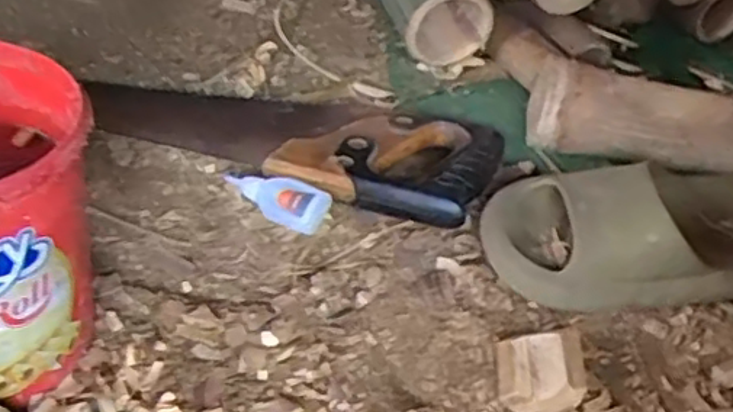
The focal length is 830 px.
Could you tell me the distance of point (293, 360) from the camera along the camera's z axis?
0.48 meters

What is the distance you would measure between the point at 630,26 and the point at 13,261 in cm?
64.2

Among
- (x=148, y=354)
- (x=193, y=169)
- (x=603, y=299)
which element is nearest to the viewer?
(x=148, y=354)

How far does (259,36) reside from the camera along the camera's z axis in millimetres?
753

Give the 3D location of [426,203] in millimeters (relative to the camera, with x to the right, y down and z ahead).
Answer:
(40, -2, 566)

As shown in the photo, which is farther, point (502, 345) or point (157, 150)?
point (157, 150)

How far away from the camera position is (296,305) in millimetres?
510

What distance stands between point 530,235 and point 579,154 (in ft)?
0.33

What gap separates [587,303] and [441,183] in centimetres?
12.1

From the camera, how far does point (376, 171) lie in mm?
585

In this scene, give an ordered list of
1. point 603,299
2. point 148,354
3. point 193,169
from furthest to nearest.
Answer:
point 193,169 → point 603,299 → point 148,354

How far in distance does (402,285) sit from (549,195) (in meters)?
0.13

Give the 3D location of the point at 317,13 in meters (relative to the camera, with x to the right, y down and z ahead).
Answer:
(-0.047, -0.184, 0.782)

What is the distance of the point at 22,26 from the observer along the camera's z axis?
27.10 inches

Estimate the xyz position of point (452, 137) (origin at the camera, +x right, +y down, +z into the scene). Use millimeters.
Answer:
(65, -53, 638)

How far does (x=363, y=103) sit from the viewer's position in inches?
27.07

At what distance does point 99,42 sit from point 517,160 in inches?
14.50

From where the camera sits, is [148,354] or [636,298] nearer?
[148,354]

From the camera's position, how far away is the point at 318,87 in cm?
69.7

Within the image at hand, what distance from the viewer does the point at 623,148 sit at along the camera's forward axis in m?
0.62

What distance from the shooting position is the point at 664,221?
53.0 cm

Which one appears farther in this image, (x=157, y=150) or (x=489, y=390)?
(x=157, y=150)

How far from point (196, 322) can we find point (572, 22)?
0.44 metres
